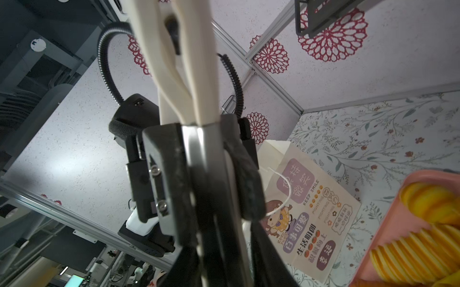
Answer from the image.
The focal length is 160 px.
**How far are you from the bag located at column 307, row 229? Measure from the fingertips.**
My estimate: 36.0 cm.

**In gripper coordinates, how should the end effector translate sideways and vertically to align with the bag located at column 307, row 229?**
Move the gripper 18.4 cm right and 25.2 cm down.

